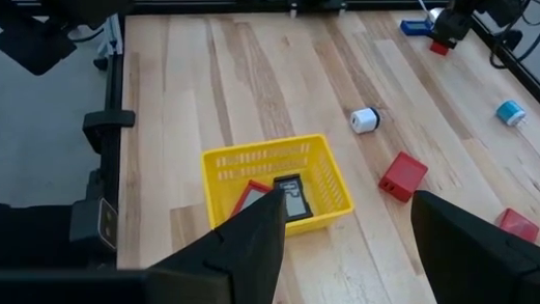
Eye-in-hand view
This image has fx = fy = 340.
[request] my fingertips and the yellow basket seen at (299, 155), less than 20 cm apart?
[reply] No
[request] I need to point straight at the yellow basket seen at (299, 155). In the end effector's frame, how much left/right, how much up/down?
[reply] Left by 3.8 cm, down by 10.8 cm
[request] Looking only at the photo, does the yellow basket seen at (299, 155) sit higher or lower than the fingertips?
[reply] Higher
